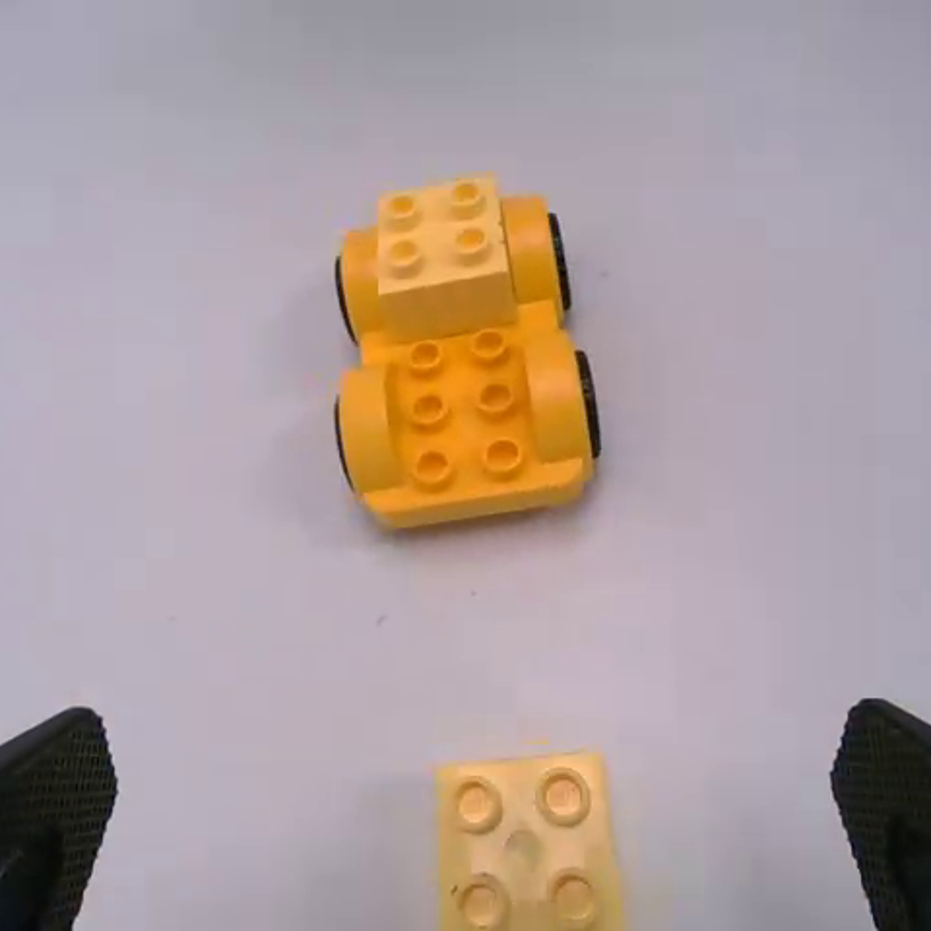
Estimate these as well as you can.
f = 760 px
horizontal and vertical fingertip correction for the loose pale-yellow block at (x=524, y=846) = Right: 0.9 cm; down: 4.5 cm
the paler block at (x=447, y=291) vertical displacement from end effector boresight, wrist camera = Up: 3.3 cm
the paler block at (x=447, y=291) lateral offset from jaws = Left: 0.6 cm
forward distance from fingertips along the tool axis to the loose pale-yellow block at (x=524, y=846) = 2.0 cm
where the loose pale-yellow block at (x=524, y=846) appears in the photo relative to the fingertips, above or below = Below
